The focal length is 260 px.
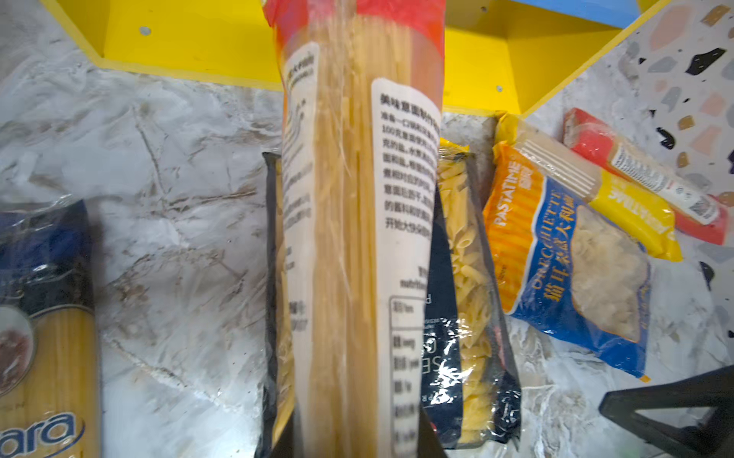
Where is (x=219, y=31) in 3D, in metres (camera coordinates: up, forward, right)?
(0.213, 0.278, -0.154)

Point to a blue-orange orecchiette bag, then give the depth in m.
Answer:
(576, 270), 0.285 m

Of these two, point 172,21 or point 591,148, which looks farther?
point 591,148

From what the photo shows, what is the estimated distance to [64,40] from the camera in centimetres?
25.0

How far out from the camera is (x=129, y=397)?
0.690 feet

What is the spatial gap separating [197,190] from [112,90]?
12.2 cm

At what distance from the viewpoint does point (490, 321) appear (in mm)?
216

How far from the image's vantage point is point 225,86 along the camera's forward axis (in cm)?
28.0

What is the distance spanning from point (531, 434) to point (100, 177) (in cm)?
50.3

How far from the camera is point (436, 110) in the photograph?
8.0 centimetres

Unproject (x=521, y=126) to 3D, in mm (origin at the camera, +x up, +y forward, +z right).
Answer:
(141, 335, 206)

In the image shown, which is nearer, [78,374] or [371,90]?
[371,90]

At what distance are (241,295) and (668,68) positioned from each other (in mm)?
815

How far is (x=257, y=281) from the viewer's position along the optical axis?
0.250 m

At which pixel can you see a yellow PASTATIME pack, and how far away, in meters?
[631, 207], 0.341 meters

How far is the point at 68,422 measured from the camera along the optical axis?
181mm

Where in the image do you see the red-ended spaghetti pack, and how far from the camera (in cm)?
[358, 199], 6.8 cm

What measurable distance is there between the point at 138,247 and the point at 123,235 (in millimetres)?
16

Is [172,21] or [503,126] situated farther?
[503,126]

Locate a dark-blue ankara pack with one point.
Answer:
(43, 317)

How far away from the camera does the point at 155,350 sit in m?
0.220
